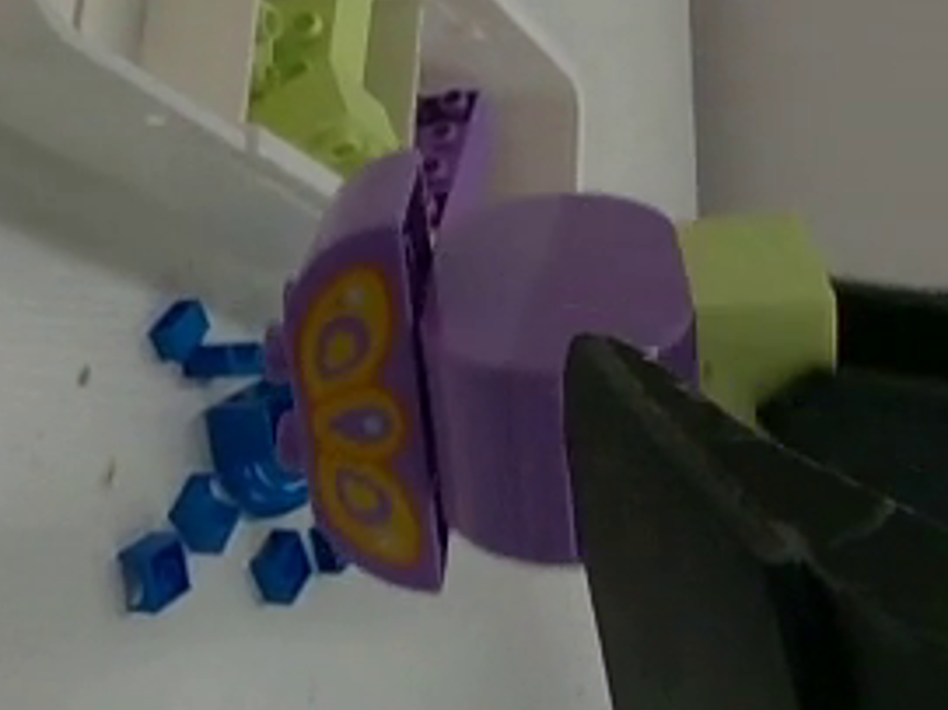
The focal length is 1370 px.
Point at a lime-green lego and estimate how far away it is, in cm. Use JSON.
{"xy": [760, 278], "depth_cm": 19.5}
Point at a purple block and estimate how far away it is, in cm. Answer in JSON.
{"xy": [533, 271], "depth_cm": 19.8}
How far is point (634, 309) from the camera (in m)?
0.190
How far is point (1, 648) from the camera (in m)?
0.307
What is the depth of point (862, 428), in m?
0.190
